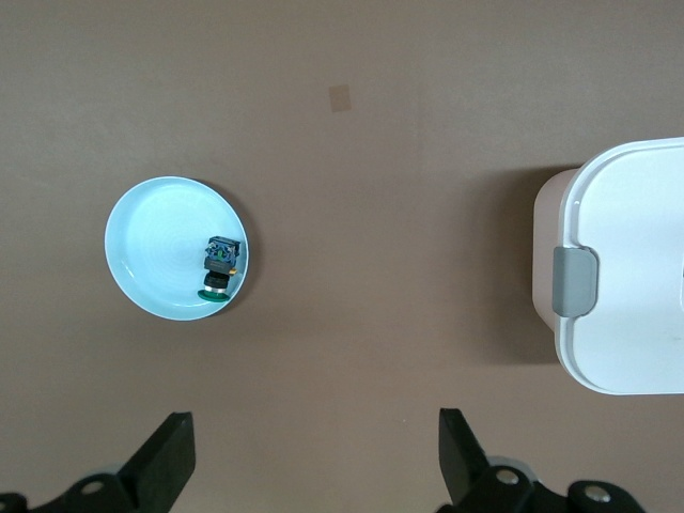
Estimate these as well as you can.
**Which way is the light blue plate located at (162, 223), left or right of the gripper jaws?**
Left

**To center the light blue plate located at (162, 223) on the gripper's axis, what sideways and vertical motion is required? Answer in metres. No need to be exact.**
Left: 0.23 m; up: 0.08 m

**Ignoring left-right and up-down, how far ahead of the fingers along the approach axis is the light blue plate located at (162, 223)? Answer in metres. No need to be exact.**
0.38 m

